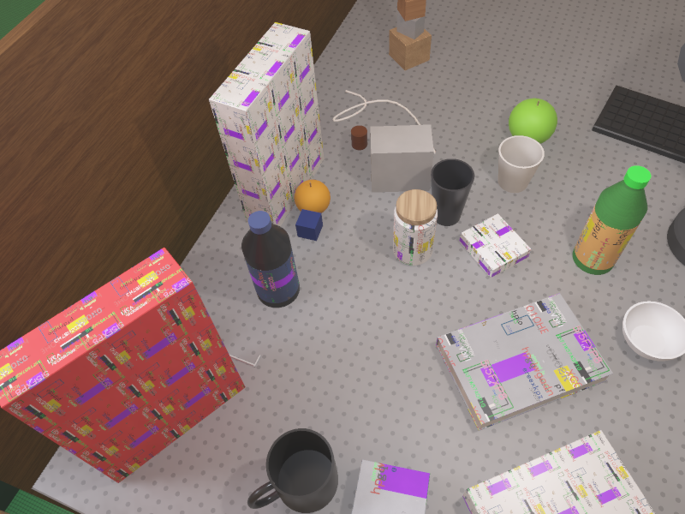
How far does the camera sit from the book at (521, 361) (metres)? 0.826 m
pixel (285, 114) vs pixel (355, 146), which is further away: pixel (355, 146)
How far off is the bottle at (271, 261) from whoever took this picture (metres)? 0.819 m
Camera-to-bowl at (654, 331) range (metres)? 0.866 m
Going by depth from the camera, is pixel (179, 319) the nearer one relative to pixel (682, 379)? yep
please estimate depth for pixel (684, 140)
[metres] 1.053 m
